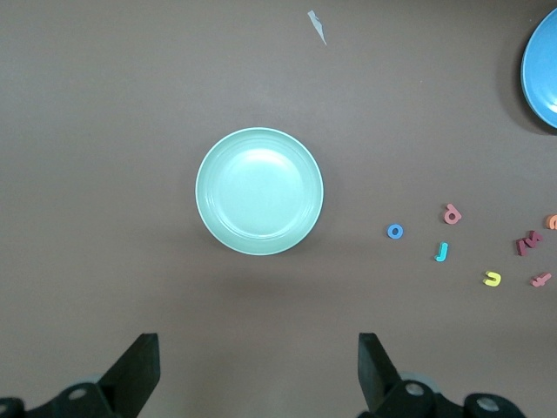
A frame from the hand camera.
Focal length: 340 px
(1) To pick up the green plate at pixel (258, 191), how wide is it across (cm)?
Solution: 19.9
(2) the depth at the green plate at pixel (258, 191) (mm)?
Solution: 540
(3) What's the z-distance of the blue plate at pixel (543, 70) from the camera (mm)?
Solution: 519
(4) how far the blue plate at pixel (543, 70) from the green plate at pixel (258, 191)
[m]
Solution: 0.479
